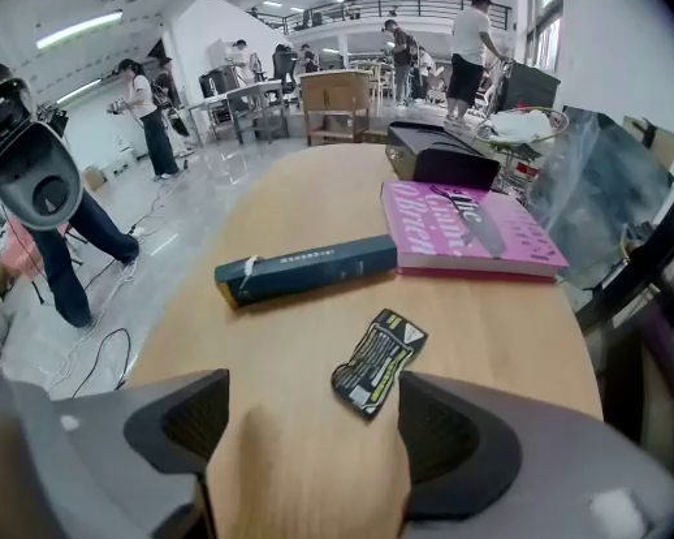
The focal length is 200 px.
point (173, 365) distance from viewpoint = 13.4 cm.
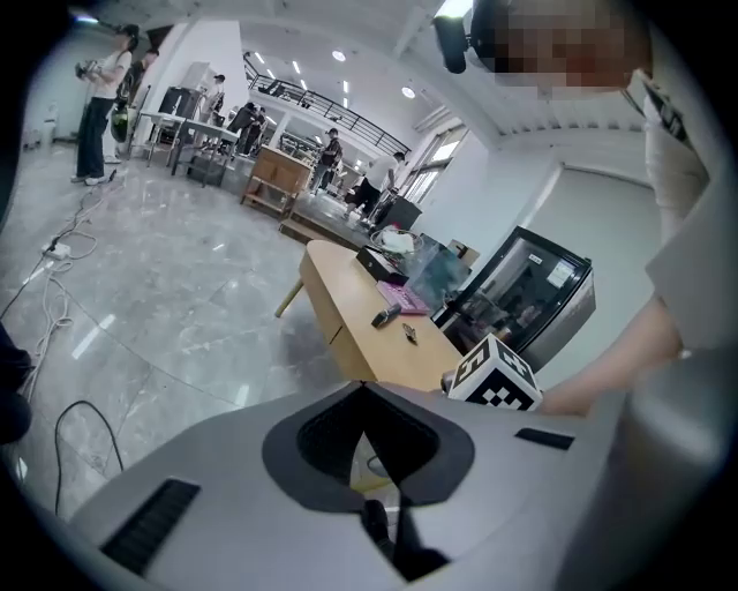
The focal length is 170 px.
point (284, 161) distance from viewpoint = 158.7 cm.
